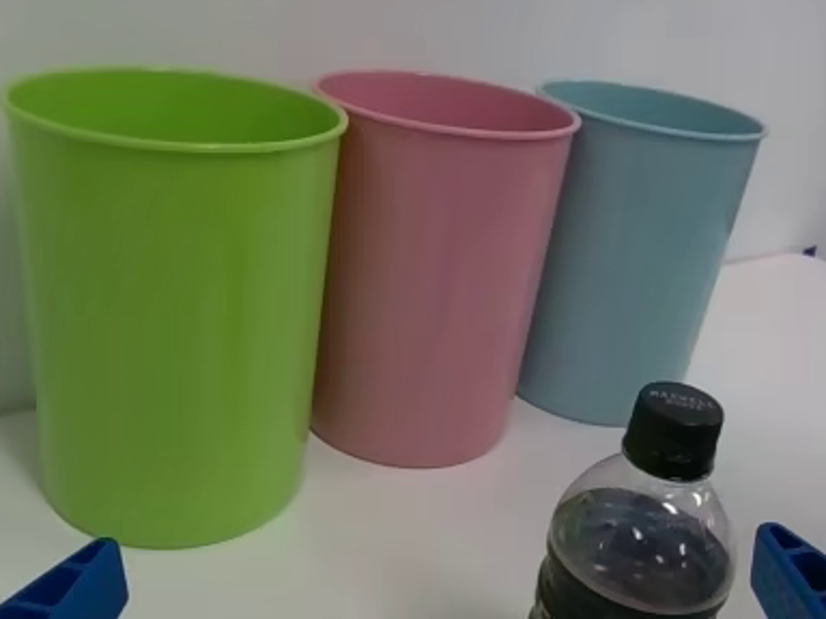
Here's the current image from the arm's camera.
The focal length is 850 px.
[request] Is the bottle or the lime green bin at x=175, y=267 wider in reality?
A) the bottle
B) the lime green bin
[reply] B) the lime green bin
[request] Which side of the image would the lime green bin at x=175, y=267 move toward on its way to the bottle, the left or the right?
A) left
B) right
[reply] B) right
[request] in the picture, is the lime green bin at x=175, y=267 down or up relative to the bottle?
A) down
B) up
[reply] B) up
